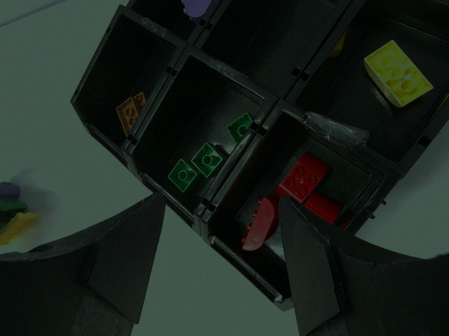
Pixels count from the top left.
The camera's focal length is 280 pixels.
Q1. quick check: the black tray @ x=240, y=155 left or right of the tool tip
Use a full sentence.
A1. Compared with the jaws, the black tray @ x=240, y=155 is off to the right.

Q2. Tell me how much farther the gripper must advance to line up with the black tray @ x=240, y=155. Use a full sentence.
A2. The black tray @ x=240, y=155 lies ahead of the gripper tips, along the gripper axis, by 9.6 centimeters.

